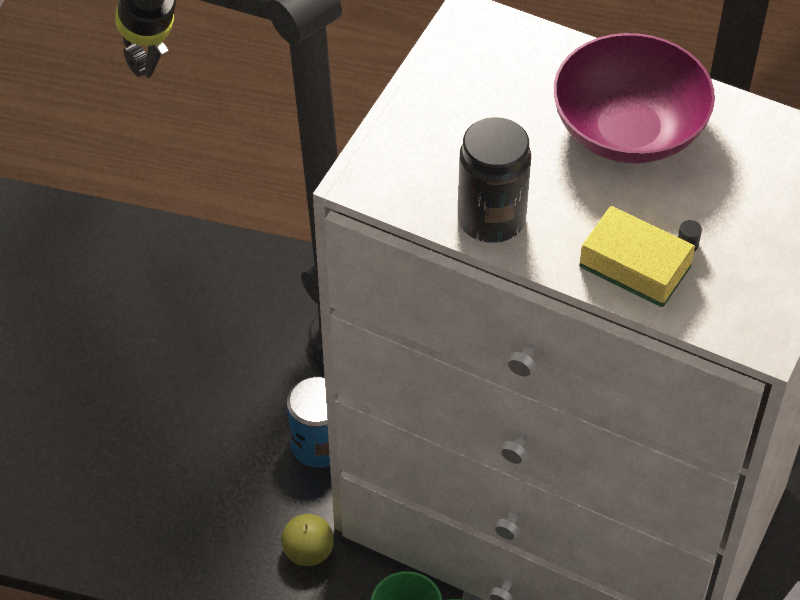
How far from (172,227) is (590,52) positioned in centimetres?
93.8

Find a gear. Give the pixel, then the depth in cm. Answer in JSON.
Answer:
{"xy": [135, 59], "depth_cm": 251.5}

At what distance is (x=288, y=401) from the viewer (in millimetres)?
2357

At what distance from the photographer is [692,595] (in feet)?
6.724

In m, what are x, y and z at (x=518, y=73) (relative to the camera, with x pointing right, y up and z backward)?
(0.121, 0.232, -1.923)

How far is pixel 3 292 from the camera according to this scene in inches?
102.02

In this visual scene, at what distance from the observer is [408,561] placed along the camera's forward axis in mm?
2317

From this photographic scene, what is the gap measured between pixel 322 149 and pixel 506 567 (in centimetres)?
53.6

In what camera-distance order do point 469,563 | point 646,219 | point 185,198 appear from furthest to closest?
1. point 185,198
2. point 469,563
3. point 646,219

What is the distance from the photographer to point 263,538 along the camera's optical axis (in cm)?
236.5

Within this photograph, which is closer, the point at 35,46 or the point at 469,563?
the point at 469,563

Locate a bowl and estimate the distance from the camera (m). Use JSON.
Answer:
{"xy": [633, 97], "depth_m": 1.898}

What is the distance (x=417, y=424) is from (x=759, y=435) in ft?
1.373

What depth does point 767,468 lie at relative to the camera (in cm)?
190.8

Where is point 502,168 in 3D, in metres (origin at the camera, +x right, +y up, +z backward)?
(0.093, 0.119, -1.704)

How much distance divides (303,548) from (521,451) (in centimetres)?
45.6

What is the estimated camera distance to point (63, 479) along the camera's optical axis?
241.6 centimetres

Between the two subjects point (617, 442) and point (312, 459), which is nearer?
point (617, 442)

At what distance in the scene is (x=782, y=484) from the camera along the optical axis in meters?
2.306
